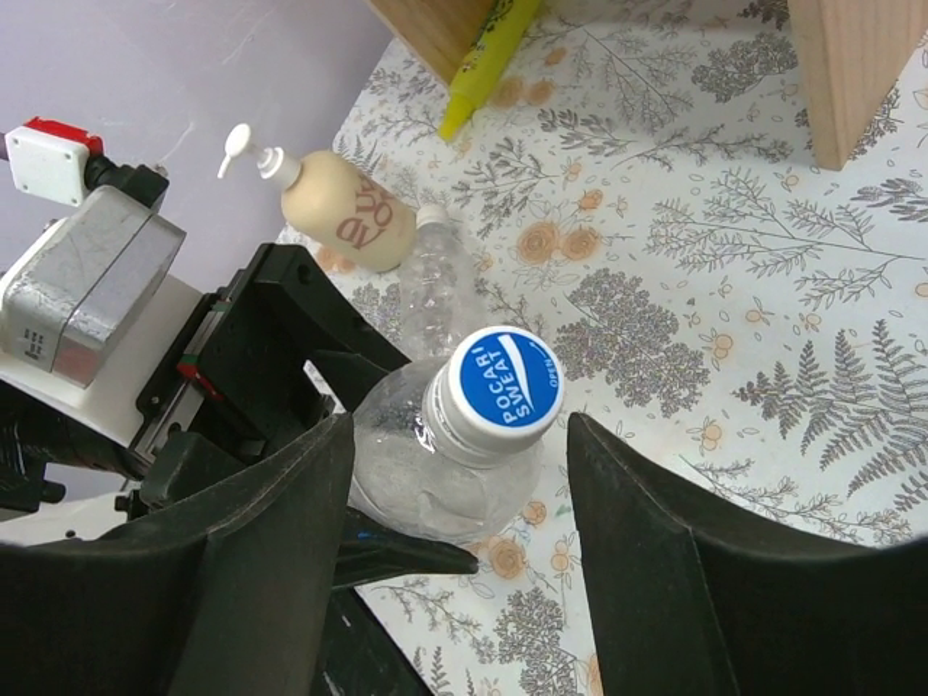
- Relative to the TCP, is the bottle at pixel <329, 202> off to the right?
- No.
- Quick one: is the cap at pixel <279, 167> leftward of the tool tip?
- Yes.
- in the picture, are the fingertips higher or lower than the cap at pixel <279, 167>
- Lower.
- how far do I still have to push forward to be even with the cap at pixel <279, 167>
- 13.4 in.
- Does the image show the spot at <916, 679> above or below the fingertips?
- Below.
